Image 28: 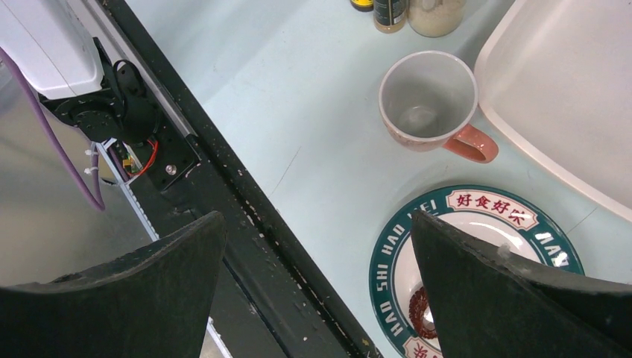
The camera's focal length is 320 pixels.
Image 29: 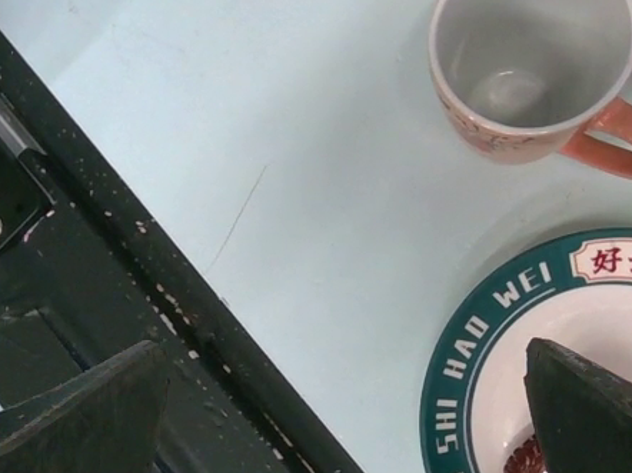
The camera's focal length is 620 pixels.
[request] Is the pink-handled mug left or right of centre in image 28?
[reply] right
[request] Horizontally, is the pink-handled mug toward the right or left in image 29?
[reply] right
